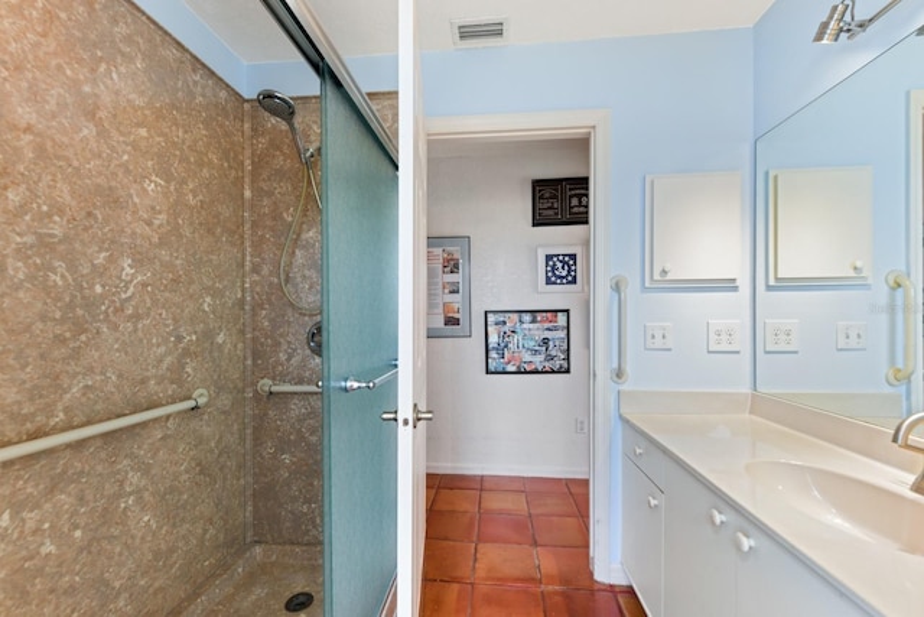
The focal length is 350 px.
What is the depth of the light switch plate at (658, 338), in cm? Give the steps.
Opposite edges: (644, 336), (672, 336)
Physical size ~ 12.6 cm
Apparent size = 672 - 644 = 28 px
Distance from the camera = focal length * physical size / apparent size = 350 * 12.6 / 28 = 157.5 cm
